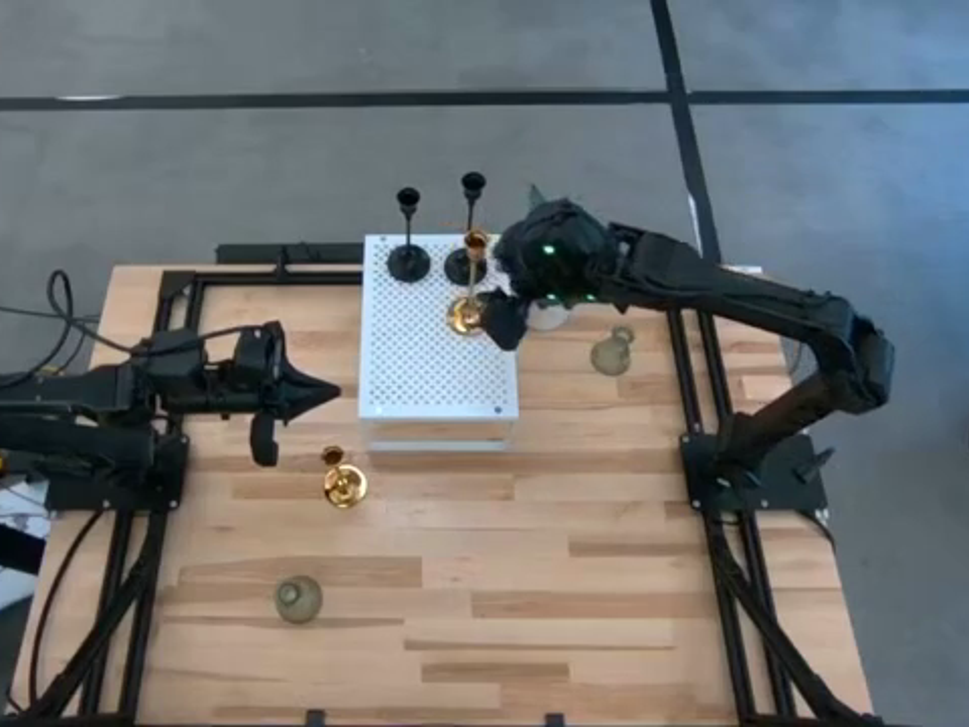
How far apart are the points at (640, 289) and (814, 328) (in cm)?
17.1
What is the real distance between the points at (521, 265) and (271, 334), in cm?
31.4
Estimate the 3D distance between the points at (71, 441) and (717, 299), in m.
0.824
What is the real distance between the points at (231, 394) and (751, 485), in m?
0.736
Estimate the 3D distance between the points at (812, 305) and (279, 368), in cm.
58.0
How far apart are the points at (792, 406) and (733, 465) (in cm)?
15.9
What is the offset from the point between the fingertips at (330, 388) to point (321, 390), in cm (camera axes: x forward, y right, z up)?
-0.9, -0.8, -0.2
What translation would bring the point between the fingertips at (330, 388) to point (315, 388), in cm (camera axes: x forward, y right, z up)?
-0.9, -1.6, 0.0
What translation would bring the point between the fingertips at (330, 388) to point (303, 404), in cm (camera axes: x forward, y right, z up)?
0.2, -3.2, -2.0
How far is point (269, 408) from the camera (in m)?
0.744
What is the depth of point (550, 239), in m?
0.675
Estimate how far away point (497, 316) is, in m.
0.774
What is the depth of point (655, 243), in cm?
67.6
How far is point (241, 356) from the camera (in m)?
0.715
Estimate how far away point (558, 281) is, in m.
0.752
